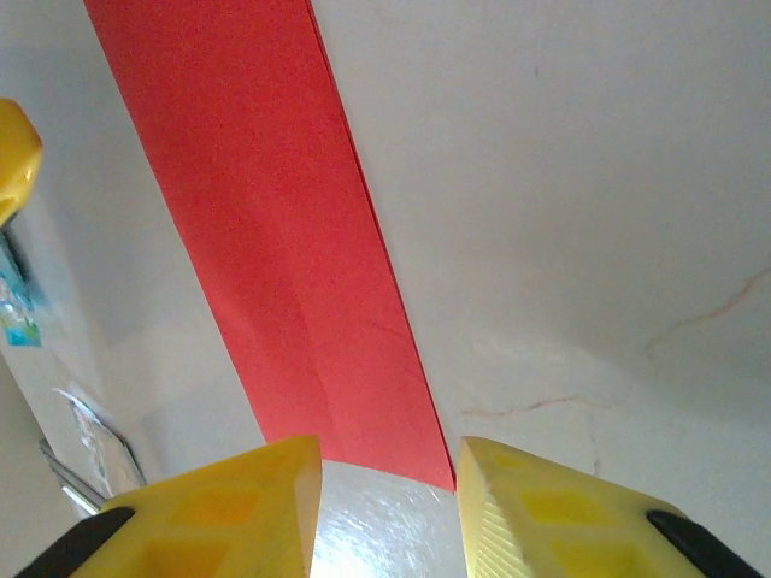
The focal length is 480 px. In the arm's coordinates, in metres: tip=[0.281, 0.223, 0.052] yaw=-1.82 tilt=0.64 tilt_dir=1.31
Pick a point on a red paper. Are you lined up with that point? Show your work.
Red paper: at (225, 83)
Where the gripper would land if lowered straight down: (481, 364)
Offset right in the picture: about -0.090 m
Offset up in the picture: about 0.065 m
Picture right, in the arm's axes = (cos(yaw), sin(yaw)) = (cos(-1.82), sin(-1.82)) = (-0.247, -0.969)
Picture up, in the arm's axes = (-sin(yaw), cos(yaw)) = (0.969, -0.247)
Move = offset right * picture right + offset up * picture up = -0.090 * (-0.247, -0.969) + 0.065 * (0.969, -0.247) = (0.085, 0.071) m
Goal = tip + move = (0.281, 0.223) + (0.085, 0.071) = (0.366, 0.294) m
Distance to move = sqrt(0.085^2 + 0.071^2) = 0.111 m
Lined up (within 0.02 m)? 0.111 >= 0.02, so no
